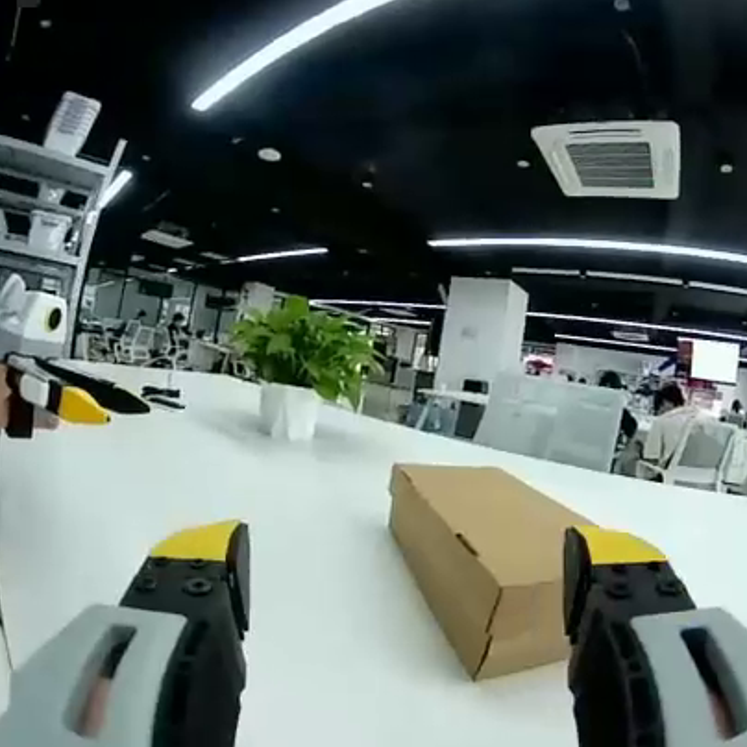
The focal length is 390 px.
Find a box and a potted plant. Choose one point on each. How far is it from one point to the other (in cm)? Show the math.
Box: at (479, 537), depth ≈ 27.8 cm
Potted plant: at (307, 355), depth ≈ 83.3 cm
Difference in the image plane ≈ 28.8 cm
Depth difference = 83.3 − 27.8 = 55.5 cm
Straight-line distance = √(difference in the image plane² + depth difference²) = √(28.8² + 55.5²) = 62.5 cm
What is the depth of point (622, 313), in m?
5.034
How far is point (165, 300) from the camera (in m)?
5.063
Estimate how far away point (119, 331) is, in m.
4.607
